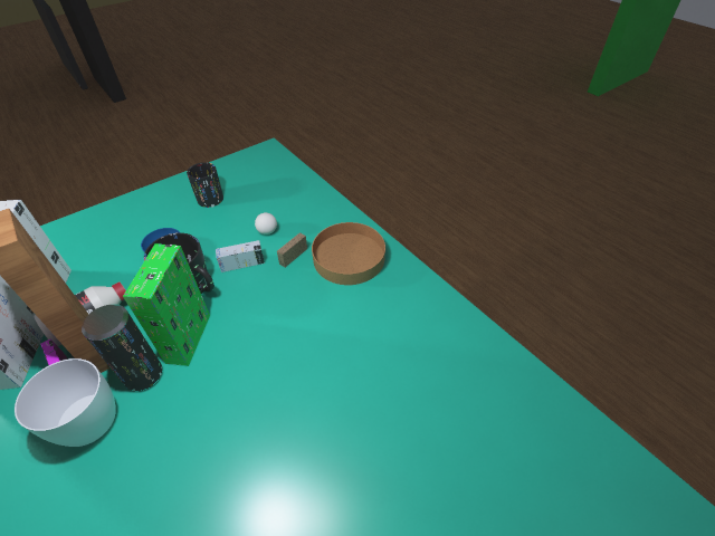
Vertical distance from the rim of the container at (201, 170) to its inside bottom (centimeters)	6cm
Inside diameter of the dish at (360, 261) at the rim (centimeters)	12cm
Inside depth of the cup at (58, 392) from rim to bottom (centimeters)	7cm
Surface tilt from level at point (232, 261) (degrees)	90 degrees
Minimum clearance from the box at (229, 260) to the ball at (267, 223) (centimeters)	4cm
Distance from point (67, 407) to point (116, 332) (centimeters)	17cm
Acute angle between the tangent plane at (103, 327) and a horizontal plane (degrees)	1 degree
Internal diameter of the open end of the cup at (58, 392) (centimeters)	9cm
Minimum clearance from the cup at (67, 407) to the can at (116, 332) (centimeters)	1cm
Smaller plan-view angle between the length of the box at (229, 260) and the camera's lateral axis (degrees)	16 degrees
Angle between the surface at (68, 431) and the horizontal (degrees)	88 degrees
